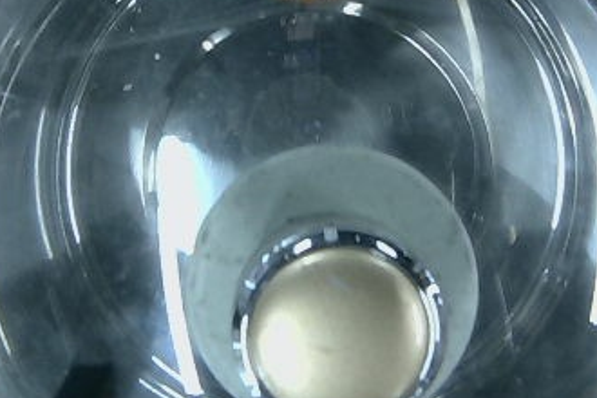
What's the hand-relative offset to the lid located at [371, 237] in cm? No need to be exact. Number only. Count left and up and forward as positive.
+0, +2, +1

